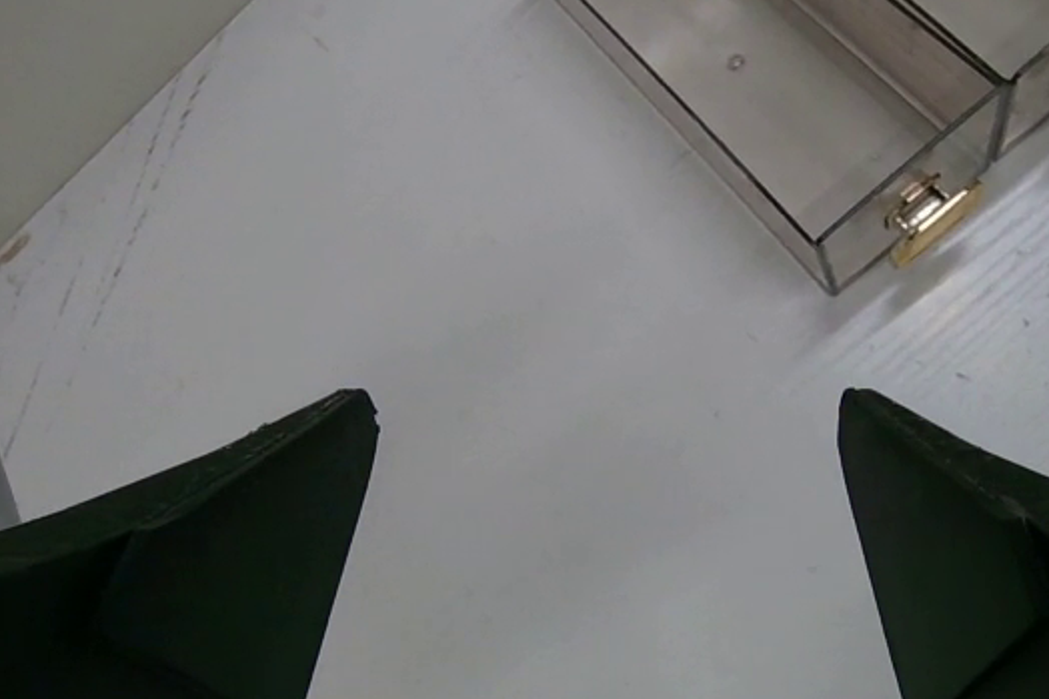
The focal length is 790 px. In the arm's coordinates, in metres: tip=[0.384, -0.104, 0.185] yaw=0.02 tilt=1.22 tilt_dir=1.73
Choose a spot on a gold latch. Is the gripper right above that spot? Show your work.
Gold latch: pixel (929, 211)
Going straight down, the gripper lands at: (767, 486)
Gap right in the picture ≈ 0.069 m
Gap up in the picture ≈ 0.085 m
Picture right, in the arm's axes = (cos(yaw), sin(yaw)) = (cos(0.02), sin(0.02)) = (1.000, 0.020)
Picture up, in the arm's axes = (-sin(yaw), cos(yaw)) = (-0.020, 1.000)
Move = gap right * picture right + gap up * picture up = 0.069 * (1.000, 0.020) + 0.085 * (-0.020, 1.000) = (0.067, 0.086) m
Target = tip + move = (0.384, -0.104) + (0.067, 0.086) = (0.451, -0.018) m
Length of the move = sqrt(0.067^2 + 0.086^2) = 0.109 m
Lined up (within 0.02 m)? 0.109 >= 0.02, so no
